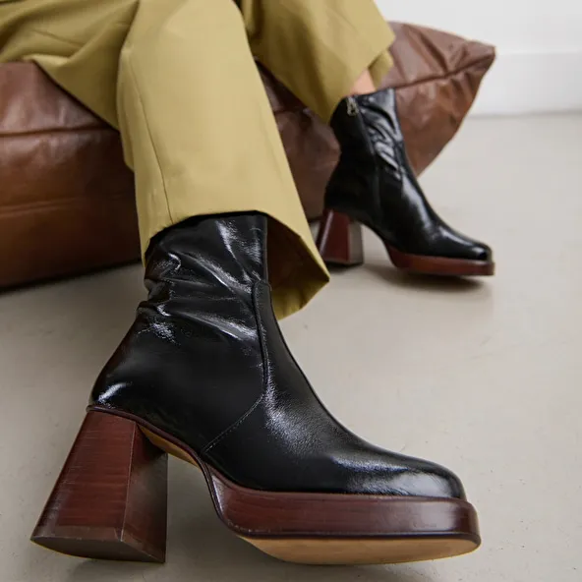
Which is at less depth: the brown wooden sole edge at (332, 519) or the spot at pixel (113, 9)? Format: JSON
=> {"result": "brown wooden sole edge at (332, 519)"}
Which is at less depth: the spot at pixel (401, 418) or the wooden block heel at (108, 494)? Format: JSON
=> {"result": "wooden block heel at (108, 494)"}
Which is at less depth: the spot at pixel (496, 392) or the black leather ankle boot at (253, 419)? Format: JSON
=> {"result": "black leather ankle boot at (253, 419)"}
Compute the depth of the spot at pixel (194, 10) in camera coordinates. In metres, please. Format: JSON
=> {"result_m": 0.769}
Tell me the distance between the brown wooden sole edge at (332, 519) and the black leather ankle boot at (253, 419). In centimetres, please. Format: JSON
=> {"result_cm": 8.5}
